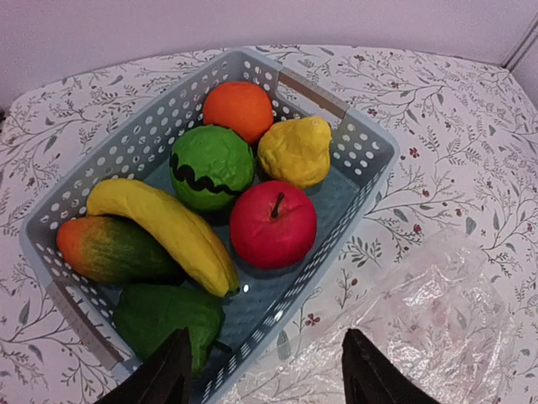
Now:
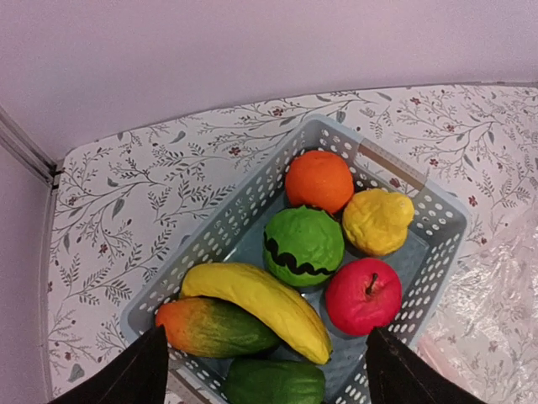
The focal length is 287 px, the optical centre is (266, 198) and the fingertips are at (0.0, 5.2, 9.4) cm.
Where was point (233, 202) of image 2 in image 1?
[142, 119]
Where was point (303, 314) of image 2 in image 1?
[199, 235]
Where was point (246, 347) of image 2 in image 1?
[139, 268]
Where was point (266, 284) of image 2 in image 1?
[160, 196]
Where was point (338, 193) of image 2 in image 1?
[253, 118]
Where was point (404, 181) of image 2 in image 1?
[326, 110]
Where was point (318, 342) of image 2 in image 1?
[214, 267]
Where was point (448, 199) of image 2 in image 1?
[373, 127]
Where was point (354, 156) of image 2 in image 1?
[275, 86]
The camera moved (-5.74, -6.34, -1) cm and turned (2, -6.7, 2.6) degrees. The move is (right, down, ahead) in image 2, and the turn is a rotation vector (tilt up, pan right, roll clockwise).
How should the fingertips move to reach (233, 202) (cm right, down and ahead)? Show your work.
Match in image 1: (142, 119)
Lens distortion: too large to triangulate
Depth by eye ≈ 26.7 cm
Right of the camera = (x - centre x) * depth / focal length = (233 - 266) * 26.7 / 287 = -3.1 cm
Down from the camera = (y - centre y) * depth / focal length = (202 - 198) * 26.7 / 287 = 0.4 cm
From the fingertips = (right, down, depth) - fingertips = (-3.1, 0.4, 26.7) - (0.0, 5.2, 9.4) = (-3.1, -4.8, 17.3) cm
Between the fingers? no
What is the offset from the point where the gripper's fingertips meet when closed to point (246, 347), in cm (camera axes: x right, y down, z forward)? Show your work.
Match in image 1: (139, 268)
Lens distortion: too large to triangulate
Depth by eye ≈ 23.1 cm
Right of the camera ≈ -1.7 cm
Down from the camera ≈ 13.2 cm
From the fingertips = (right, down, depth) - fingertips = (-1.7, 13.2, 23.1) - (0.0, 5.2, 9.4) = (-1.7, 8.0, 13.7) cm
Between the fingers? no
